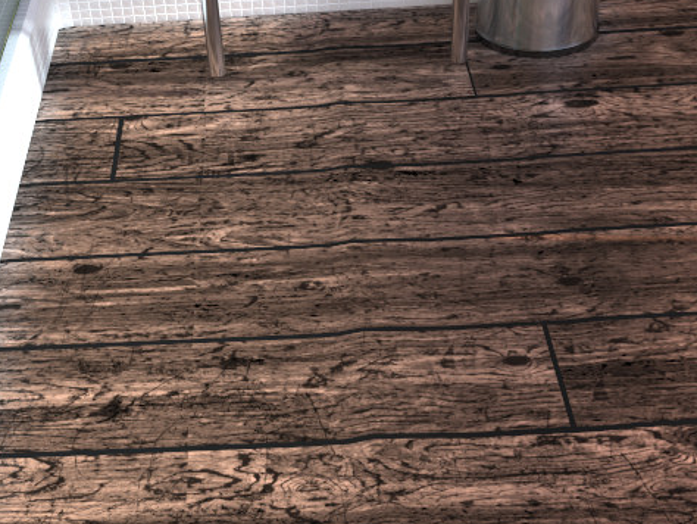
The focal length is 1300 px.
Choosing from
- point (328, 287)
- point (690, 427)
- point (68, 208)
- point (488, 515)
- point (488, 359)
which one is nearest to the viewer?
point (488, 515)

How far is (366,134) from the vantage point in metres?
2.14

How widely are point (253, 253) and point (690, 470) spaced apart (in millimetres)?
689

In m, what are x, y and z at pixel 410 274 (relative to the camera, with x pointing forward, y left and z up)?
(1.83, -0.09, -0.02)

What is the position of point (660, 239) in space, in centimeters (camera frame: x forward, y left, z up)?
(188, -44, 3)

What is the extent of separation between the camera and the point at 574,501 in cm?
148

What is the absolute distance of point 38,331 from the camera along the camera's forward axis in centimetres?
174

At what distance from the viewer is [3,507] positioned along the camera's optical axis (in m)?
1.49

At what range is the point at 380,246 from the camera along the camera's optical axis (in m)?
1.89

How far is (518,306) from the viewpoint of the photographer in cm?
177

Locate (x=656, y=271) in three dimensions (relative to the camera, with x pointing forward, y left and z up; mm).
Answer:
(1822, -422, -14)

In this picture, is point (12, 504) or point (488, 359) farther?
point (488, 359)

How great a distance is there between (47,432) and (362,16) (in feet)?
3.96

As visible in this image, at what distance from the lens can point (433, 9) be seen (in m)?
2.52

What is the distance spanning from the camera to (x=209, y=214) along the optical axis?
1.97 meters

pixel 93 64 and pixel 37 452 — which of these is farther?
pixel 93 64

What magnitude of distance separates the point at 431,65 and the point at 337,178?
15.9 inches

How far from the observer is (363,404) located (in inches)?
63.6

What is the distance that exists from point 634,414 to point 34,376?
0.76 metres

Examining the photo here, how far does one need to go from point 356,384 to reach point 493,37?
3.09 feet

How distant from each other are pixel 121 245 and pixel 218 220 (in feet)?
0.50

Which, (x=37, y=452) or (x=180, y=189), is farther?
(x=180, y=189)

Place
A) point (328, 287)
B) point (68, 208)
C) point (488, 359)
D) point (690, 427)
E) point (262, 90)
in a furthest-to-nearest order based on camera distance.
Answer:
point (262, 90) → point (68, 208) → point (328, 287) → point (488, 359) → point (690, 427)
